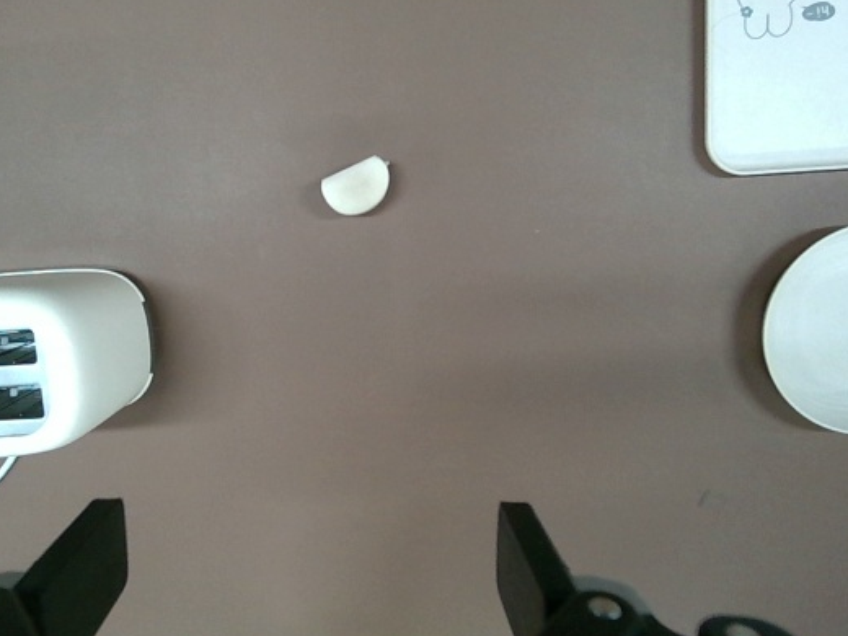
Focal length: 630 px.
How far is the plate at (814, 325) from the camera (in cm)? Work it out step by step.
Physical size ≈ 16.9 cm
Edges: (815, 243), (815, 423)
Size in the image = 423 - 243 = 180 px
Distance from the camera = focal length · physical size / size in the image = 630 · 16.9 / 180 = 59.1 cm
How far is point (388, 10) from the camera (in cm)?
57.5
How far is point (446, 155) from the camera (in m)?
0.590
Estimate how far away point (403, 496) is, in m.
0.631
